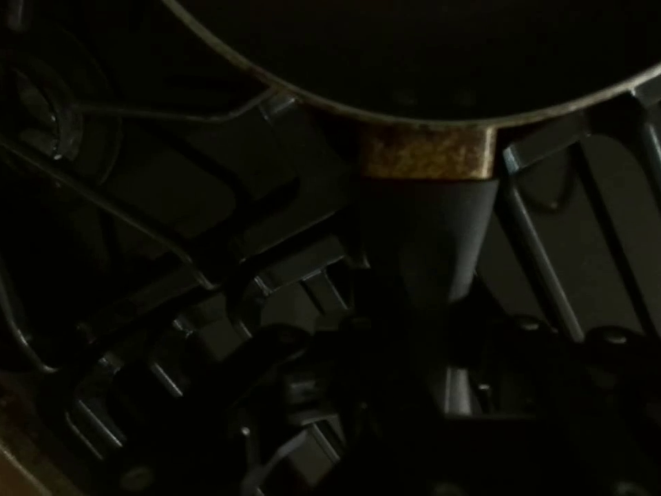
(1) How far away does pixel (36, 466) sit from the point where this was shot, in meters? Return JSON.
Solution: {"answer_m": 0.359}
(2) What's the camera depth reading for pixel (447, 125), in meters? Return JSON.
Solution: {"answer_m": 0.128}
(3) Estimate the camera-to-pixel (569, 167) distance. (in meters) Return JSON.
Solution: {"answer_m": 0.282}
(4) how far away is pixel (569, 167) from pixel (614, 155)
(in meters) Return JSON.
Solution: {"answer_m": 0.023}
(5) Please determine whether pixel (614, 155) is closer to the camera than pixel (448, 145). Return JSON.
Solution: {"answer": false}
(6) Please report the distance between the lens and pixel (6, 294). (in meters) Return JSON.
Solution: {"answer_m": 0.231}
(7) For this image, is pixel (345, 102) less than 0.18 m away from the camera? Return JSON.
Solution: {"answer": true}
